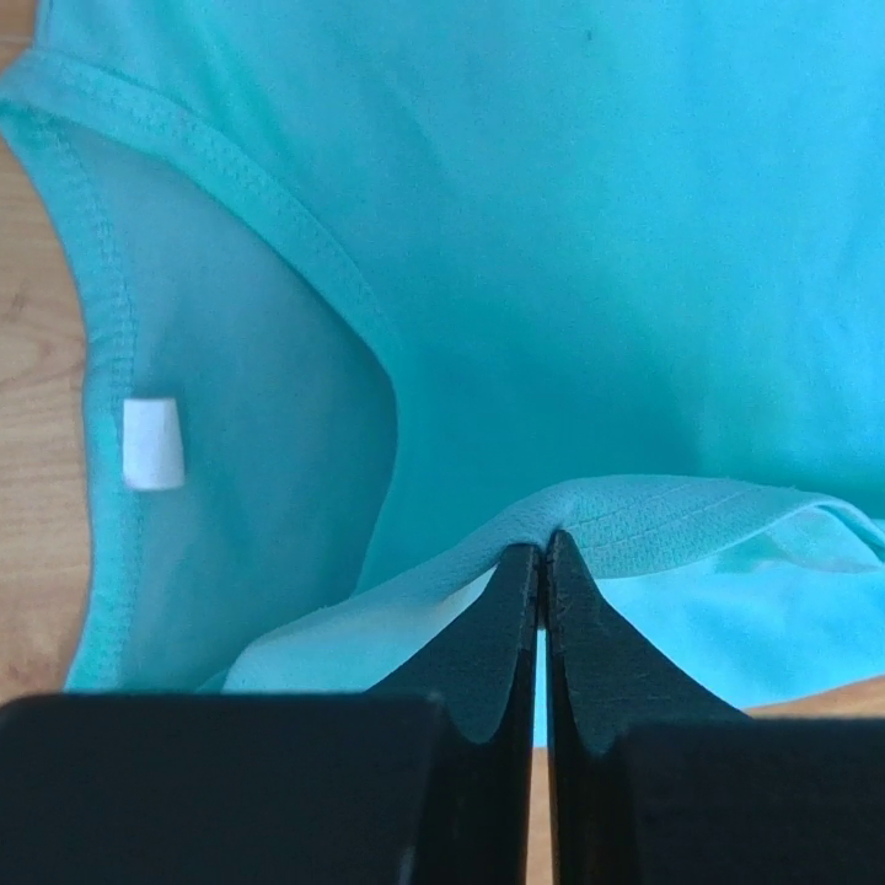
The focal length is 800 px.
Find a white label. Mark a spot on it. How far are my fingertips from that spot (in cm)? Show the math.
Where the fingertips would meet: at (542, 552), depth: about 14.9 cm
White label: at (150, 443), depth: about 21.5 cm
Ahead = object depth - fingertip depth = 21.5 - 14.9 = 6.6 cm
Right of the fingertips: about -10.6 cm
Down from the fingertips: about -2.1 cm
Straight-line distance = sqrt(ahead^2 + right^2 + down^2) = sqrt(6.6^2 + (-10.6)^2 + (-2.1)^2) = 12.7 cm
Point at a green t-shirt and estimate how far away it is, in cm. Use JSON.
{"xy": [766, 240], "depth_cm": 29.2}
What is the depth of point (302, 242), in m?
0.228
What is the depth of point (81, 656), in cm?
23.5
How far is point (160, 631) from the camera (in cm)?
23.9
